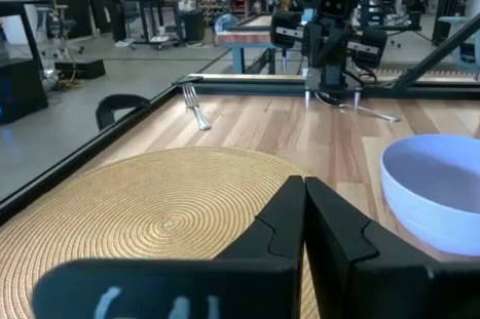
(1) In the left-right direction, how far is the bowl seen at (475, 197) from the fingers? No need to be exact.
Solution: Taken left-right from the claw, the bowl seen at (475, 197) is located 21 cm to the right.
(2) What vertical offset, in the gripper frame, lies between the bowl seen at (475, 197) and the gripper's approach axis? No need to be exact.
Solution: For the arm to point straight at the bowl seen at (475, 197), its up/down shift in the gripper's own frame is 13 cm down.
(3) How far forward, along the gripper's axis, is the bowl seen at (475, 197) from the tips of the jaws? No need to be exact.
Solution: Measured along the approach axis, the fingertips are short of the bowl seen at (475, 197) by 23 cm.
